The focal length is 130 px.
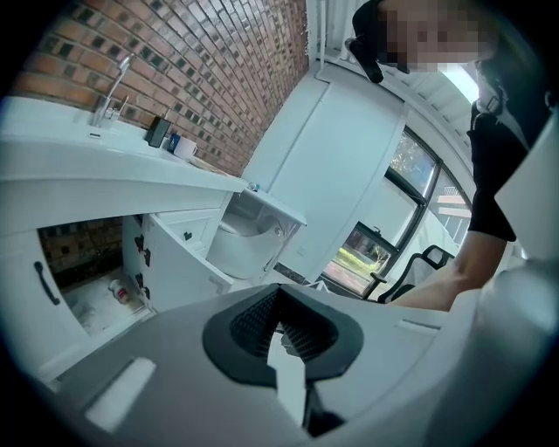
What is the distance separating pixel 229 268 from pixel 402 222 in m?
2.25

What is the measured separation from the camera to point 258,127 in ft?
3.90

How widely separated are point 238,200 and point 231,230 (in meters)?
0.55

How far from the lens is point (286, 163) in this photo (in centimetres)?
137.3

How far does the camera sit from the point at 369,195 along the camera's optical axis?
1.26m

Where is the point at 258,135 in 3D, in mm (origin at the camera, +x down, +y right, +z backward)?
(-945, -232, -1304)

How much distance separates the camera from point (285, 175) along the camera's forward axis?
139.5cm

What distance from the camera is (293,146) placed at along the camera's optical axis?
1.33 m

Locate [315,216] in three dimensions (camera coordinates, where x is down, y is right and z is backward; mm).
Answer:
(-44, 388, -1400)

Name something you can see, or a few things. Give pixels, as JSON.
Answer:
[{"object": "small bottle", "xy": [120, 290]}]

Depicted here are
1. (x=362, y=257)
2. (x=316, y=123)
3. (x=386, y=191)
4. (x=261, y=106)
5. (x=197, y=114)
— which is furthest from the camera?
(x=362, y=257)

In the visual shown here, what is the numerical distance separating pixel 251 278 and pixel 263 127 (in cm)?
159.1

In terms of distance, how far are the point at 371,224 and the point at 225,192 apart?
1.79m

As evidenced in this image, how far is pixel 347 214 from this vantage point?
1.34m

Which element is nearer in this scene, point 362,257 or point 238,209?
point 238,209

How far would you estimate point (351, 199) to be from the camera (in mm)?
1306

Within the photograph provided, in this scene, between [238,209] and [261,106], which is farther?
[238,209]

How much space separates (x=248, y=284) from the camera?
3.827 feet
